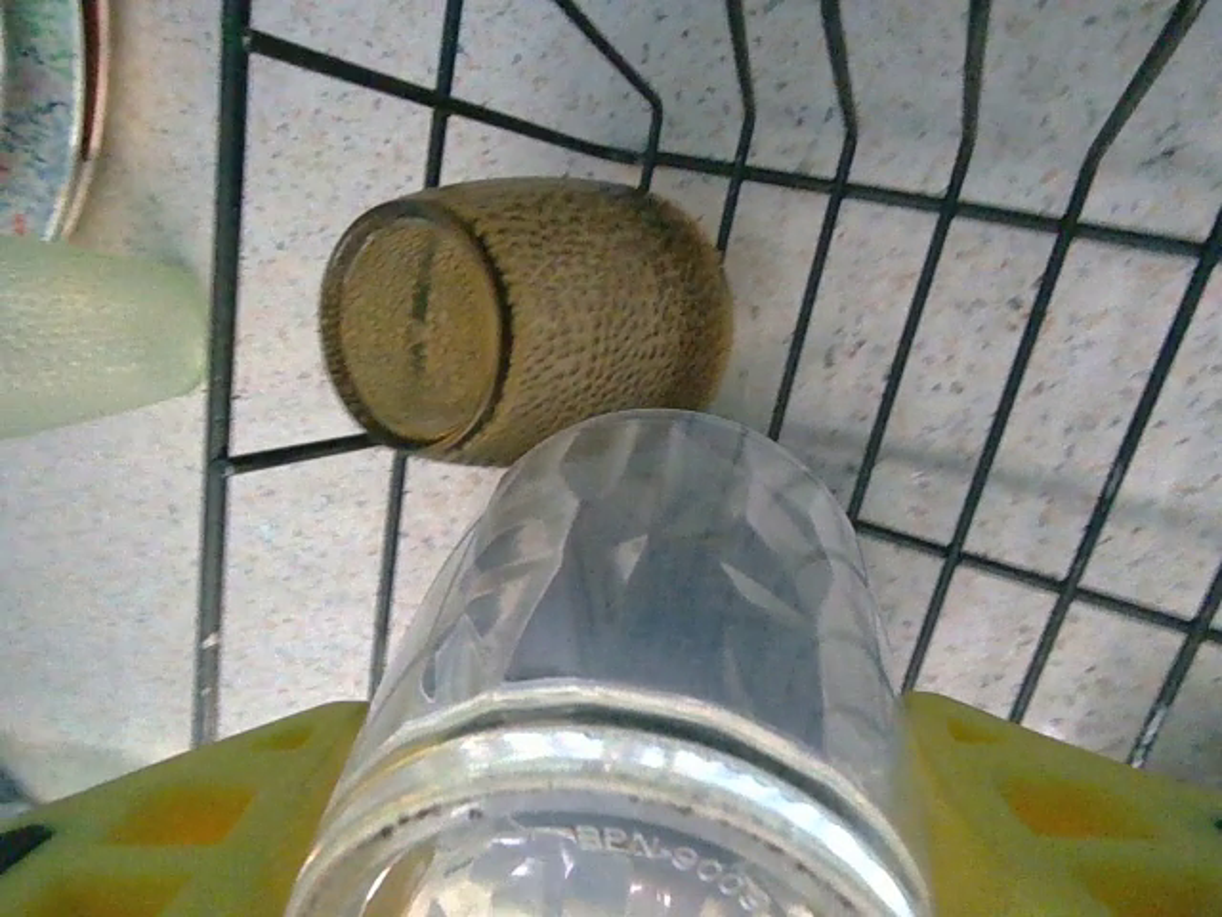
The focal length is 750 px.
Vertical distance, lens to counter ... 21.6 cm
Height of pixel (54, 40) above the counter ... 1.7 cm
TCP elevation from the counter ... 14.0 cm
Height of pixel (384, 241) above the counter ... 10.2 cm
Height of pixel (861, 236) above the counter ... 0.0 cm
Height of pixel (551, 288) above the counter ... 9.6 cm
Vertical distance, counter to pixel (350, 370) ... 10.1 cm
